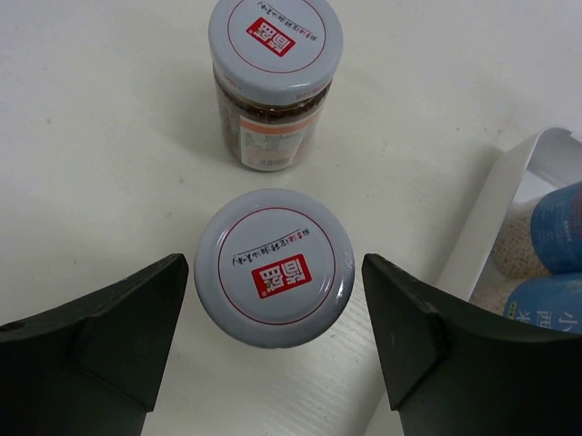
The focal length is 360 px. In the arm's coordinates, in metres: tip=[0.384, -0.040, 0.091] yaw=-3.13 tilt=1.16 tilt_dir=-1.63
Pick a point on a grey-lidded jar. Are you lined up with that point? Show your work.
Grey-lidded jar: pixel (274, 262)
Spot straight below the gripper: (273, 262)
Error right in the image: about -0.001 m
Error up in the image: about -0.002 m
Image right, in the arm's axes = (cos(yaw), sin(yaw)) = (cos(-3.13), sin(-3.13)) = (-1.000, -0.012)
Image up, in the arm's axes = (-sin(yaw), cos(yaw)) = (0.012, -1.000)
Move = error right * image right + error up * image up = -0.001 * (-1.000, -0.012) + (-0.002) * (0.012, -1.000) = (0.001, 0.002) m
New position = tip + move = (0.384, -0.040) + (0.001, 0.002) = (0.385, -0.038) m
Distance to move = sqrt(0.001^2 + 0.002^2) = 0.002 m
Lined up (within 0.02 m)? 0.002 < 0.02, so yes
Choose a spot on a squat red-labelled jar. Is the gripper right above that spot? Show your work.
Squat red-labelled jar: pixel (275, 49)
Spot straight below the gripper: (273, 262)
Error right in the image: about -0.001 m
Error up in the image: about 0.092 m
Image right, in the arm's axes = (cos(yaw), sin(yaw)) = (cos(-3.13), sin(-3.13)) = (-1.000, -0.012)
Image up, in the arm's axes = (-sin(yaw), cos(yaw)) = (0.012, -1.000)
Move = error right * image right + error up * image up = -0.001 * (-1.000, -0.012) + 0.092 * (0.012, -1.000) = (0.002, -0.092) m
New position = tip + move = (0.384, -0.040) + (0.002, -0.092) = (0.386, -0.132) m
Distance to move = sqrt(0.002^2 + (-0.092)^2) = 0.092 m
Lined up (within 0.02 m)? 0.092 >= 0.02, so no
